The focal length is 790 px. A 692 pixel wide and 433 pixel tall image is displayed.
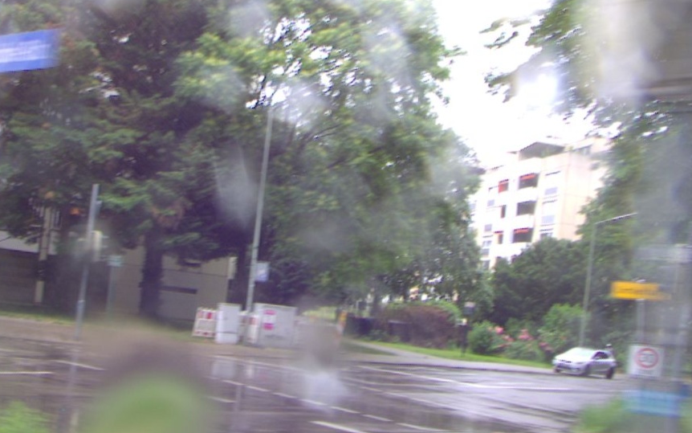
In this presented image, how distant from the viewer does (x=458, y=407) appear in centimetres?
1673

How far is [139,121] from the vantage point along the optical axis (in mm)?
29126

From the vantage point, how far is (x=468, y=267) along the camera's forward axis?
5897cm

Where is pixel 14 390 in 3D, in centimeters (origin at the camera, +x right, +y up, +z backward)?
(-441, -221, -1000)

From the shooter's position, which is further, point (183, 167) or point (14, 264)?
point (14, 264)

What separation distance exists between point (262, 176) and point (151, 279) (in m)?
8.51

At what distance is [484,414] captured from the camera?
16.3 metres

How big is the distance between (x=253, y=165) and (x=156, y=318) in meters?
8.65

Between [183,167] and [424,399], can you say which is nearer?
[424,399]

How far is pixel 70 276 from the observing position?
35877 mm

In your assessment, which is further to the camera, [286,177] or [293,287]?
[293,287]

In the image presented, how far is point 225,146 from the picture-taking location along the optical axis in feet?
95.1

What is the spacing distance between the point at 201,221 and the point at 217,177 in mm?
2154

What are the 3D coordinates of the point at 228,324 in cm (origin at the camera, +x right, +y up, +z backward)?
(-410, -360, -2719)

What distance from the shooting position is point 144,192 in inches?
1062

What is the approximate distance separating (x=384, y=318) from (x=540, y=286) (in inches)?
708

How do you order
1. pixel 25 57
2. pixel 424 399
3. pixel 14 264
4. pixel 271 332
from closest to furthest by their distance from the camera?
1. pixel 25 57
2. pixel 424 399
3. pixel 271 332
4. pixel 14 264

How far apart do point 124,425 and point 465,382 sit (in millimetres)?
16590

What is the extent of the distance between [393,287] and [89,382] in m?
50.2

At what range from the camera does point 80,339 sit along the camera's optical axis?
22321 mm

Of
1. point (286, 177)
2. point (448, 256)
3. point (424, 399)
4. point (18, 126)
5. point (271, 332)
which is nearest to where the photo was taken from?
point (424, 399)

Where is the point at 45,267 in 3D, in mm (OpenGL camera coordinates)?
(-14081, -2277, -35937)

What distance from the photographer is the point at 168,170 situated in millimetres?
29804
